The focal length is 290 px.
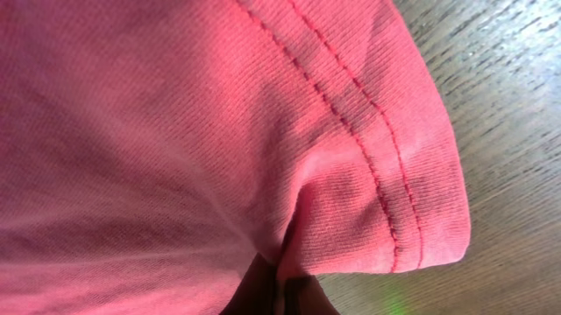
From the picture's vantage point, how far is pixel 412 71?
0.189 ft

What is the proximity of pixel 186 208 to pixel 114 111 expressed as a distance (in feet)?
0.110

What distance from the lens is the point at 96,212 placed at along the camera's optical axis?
8.2 centimetres

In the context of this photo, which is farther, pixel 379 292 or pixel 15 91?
pixel 379 292

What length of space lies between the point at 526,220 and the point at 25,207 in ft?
0.475

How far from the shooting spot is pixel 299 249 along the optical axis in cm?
7.8

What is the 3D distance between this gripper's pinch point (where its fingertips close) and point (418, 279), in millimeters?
54

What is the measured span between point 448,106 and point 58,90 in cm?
8.5

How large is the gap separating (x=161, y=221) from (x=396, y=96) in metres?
0.073

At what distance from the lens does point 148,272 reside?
101mm

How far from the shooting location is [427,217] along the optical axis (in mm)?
74

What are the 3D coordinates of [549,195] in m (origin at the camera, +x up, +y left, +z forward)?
(-0.011, -0.074, 0.077)

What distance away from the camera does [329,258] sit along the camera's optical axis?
78 millimetres

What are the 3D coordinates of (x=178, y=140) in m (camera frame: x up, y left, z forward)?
(0.004, 0.024, 0.067)

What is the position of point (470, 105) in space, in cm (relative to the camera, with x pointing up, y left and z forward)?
(1.1, -4.2, 6.1)

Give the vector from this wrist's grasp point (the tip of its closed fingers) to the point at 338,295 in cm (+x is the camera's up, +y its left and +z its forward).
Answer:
(-2.0, -2.4, 1.8)

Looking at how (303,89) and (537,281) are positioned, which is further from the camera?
(537,281)

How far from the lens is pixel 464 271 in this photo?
10.0 centimetres

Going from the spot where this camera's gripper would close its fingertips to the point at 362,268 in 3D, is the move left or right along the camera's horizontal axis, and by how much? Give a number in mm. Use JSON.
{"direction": "right", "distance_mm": 25}

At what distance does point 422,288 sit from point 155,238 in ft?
0.322

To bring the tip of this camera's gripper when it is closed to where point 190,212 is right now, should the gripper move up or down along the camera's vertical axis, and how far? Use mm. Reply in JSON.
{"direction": "up", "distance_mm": 18}

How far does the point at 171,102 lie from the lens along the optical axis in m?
0.062

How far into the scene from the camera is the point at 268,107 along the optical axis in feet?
0.207

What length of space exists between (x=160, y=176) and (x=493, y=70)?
8.0 centimetres
